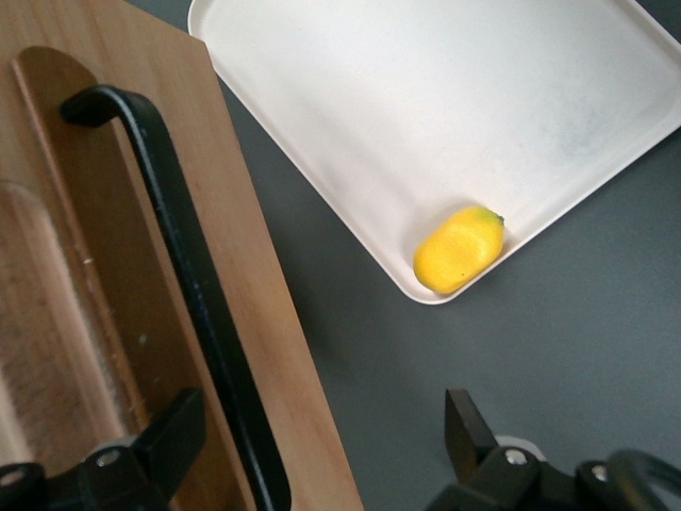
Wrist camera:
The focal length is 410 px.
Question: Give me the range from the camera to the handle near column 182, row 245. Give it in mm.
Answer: The camera is 135 millimeters from the handle near column 182, row 245.

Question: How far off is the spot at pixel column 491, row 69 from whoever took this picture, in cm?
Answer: Close to 32.9 centimeters.

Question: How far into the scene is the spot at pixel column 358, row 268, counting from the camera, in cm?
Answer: I'd say 40.6 centimeters.

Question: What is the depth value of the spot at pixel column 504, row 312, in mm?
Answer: Roughly 362 millimeters from the viewpoint.

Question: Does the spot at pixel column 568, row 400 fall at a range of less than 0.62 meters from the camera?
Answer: yes

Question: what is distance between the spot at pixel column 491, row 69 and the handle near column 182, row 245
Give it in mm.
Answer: About 298 millimeters, straight-line.

